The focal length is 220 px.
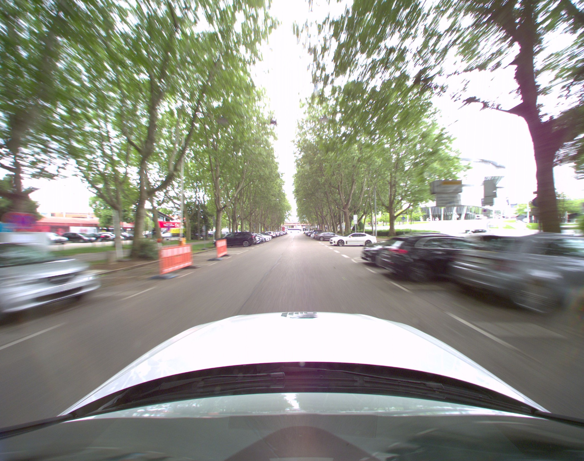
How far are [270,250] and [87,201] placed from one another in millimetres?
57783

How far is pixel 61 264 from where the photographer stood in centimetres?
490

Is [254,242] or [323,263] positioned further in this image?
[254,242]

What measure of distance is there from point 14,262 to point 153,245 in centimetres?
1035

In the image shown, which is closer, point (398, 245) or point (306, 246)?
point (398, 245)

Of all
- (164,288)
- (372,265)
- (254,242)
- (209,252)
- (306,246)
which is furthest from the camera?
(254,242)

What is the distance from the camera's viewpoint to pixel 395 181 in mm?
29322

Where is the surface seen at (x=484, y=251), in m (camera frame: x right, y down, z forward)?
(4.10, 0.49, 4.76)

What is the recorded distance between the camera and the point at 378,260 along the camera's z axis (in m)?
7.60

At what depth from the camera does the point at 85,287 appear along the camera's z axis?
5.13 meters

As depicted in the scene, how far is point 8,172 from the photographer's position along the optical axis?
28.7 metres

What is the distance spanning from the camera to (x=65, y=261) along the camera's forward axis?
206 inches

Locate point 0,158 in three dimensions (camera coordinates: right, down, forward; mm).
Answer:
(-9636, -2276, 7119)

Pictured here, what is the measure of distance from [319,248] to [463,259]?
14.0 metres

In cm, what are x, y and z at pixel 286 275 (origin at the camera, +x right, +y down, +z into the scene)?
(-34, 155, 742)

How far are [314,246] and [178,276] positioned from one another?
49.0ft

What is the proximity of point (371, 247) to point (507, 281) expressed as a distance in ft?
17.2

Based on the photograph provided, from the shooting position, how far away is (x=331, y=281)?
21.4 ft

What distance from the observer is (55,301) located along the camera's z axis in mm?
4520

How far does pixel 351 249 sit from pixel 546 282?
44.2 feet

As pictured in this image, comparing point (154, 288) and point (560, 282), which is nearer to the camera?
point (560, 282)

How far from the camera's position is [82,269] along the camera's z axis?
5054 millimetres

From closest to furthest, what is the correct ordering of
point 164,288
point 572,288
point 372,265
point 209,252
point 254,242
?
point 572,288 → point 164,288 → point 372,265 → point 209,252 → point 254,242
